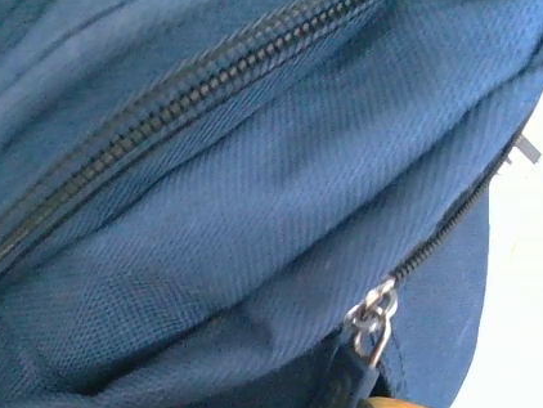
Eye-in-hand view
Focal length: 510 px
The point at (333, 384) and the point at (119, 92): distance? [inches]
2.6
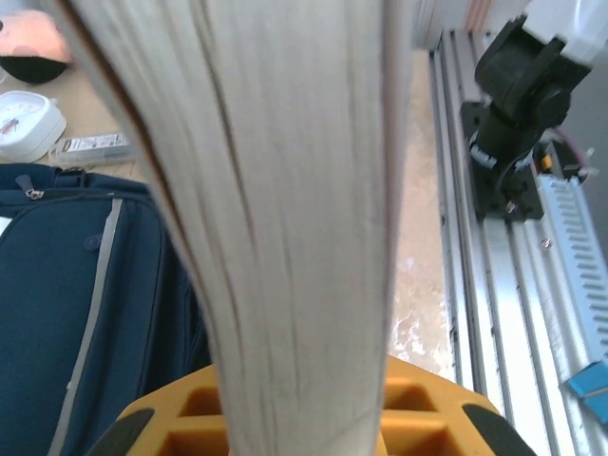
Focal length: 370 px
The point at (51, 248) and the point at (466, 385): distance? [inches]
15.3
